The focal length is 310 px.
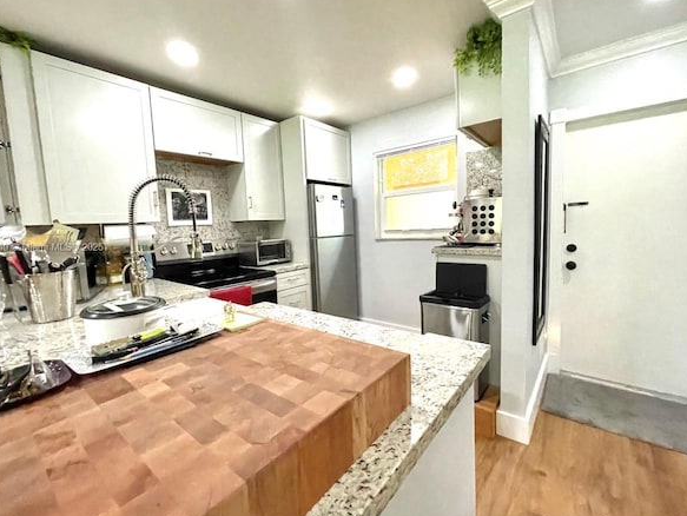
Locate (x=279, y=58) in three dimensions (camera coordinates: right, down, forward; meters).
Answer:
(-0.45, -1.40, 2.08)

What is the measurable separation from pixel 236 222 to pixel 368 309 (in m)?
1.80

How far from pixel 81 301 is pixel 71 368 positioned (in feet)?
4.13

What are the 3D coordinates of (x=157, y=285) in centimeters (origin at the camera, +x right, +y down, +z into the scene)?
(-125, 18, 202)

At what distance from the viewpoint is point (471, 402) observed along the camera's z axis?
88 cm

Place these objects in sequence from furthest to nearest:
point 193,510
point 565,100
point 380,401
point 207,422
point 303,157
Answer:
point 303,157, point 565,100, point 380,401, point 207,422, point 193,510

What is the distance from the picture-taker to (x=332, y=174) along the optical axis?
335 centimetres

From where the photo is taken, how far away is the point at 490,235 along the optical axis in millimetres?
2278

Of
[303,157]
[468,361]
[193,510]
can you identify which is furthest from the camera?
[303,157]

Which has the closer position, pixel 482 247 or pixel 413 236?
pixel 482 247

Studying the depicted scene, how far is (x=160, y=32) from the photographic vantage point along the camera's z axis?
1736 millimetres

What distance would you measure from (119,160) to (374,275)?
259 cm

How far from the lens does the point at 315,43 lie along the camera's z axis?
6.33ft

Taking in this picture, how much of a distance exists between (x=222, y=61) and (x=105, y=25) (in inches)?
25.8

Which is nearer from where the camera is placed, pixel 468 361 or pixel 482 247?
pixel 468 361

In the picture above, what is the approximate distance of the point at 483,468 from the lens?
1.64m

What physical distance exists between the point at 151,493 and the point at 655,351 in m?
2.99

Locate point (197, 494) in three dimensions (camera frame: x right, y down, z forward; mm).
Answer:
(-148, 237, 312)

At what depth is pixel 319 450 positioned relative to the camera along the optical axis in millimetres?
417

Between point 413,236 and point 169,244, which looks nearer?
point 169,244

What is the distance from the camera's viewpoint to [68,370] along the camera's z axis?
1.98 feet

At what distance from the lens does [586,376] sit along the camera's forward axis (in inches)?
95.7

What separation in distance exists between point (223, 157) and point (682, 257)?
3.43 m
